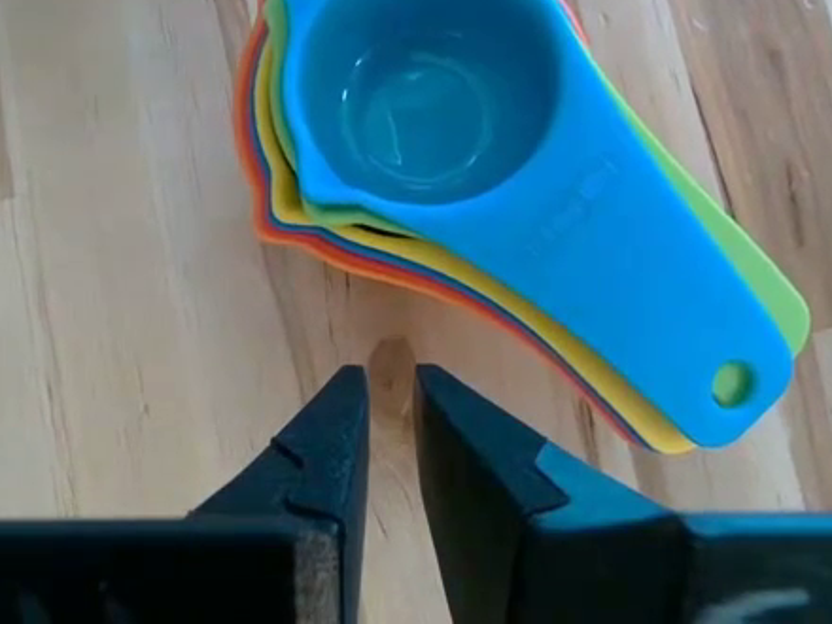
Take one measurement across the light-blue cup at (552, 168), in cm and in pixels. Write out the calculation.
True size ≈ 11.7 cm
Edge pixels: (286, 3), (753, 293)
Size in pixels = sqrt((753 - 286)^2 + (293 - 3)^2) = 550 px
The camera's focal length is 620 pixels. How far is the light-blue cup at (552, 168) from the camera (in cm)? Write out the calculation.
Depth = focal length * true size / size in pixels = 620 * 11.7 / 550 = 13.2 cm
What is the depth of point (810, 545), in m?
0.035
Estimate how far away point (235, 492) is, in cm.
6.3
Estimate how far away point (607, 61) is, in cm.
19.4
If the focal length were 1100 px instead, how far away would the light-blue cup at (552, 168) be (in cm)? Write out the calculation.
Depth = focal length * true size / size in pixels = 1100 * 11.7 / 550 = 23.4 cm
